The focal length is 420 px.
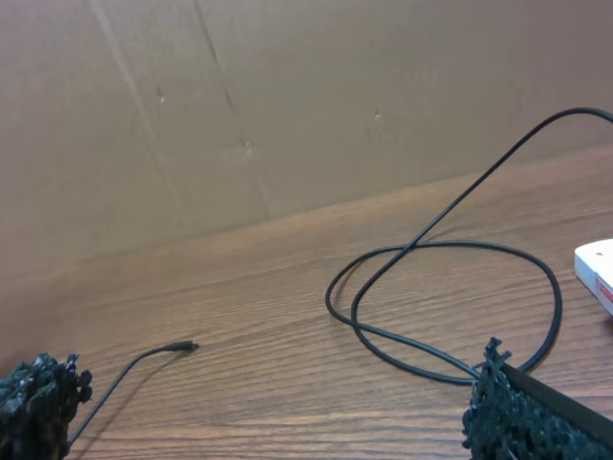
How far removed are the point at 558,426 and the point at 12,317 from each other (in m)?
0.75

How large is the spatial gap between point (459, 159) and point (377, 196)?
4.78 inches

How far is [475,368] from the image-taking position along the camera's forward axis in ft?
1.00

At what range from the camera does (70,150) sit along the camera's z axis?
2.101 ft

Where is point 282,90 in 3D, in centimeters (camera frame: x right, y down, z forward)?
(-3.3, -19.3, 57.1)

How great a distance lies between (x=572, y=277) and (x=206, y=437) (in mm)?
326

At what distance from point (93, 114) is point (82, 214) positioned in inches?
7.12

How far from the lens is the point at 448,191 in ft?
1.85

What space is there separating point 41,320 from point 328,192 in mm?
462

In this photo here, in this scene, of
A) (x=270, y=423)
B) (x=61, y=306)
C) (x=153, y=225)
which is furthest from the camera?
(x=153, y=225)

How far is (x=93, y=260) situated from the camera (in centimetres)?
72.6

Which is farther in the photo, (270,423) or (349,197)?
(349,197)

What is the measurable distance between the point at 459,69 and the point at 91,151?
55.3 cm

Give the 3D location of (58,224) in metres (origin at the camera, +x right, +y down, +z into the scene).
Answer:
(-0.442, -0.010, 0.705)

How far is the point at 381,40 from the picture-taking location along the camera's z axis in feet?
1.75

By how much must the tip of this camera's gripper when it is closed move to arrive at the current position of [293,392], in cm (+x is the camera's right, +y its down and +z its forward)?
(-0.4, 9.6, 23.8)

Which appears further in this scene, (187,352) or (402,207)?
(402,207)

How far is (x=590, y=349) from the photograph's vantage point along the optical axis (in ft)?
0.97

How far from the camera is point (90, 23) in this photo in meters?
0.55

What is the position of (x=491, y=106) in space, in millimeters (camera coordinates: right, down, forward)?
(240, -161, 556)

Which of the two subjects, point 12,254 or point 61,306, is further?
point 12,254

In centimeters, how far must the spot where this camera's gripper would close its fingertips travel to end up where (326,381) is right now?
25.6

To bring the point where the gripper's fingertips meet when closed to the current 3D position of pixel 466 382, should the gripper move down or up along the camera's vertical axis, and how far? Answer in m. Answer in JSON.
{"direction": "down", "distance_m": 0.073}

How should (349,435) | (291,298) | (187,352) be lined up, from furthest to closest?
(291,298)
(187,352)
(349,435)

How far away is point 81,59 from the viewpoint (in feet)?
1.89

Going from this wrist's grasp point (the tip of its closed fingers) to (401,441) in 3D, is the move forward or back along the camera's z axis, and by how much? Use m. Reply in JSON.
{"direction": "forward", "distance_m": 0.178}

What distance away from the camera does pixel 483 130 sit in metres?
0.57
